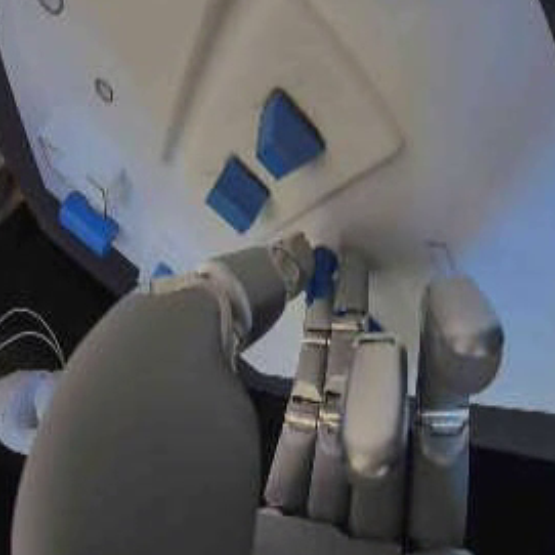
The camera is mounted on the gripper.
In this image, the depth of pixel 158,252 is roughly 26.3 cm.
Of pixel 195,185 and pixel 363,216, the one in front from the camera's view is pixel 363,216.
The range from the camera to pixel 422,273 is 12.7 cm.
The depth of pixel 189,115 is 12.3 cm.
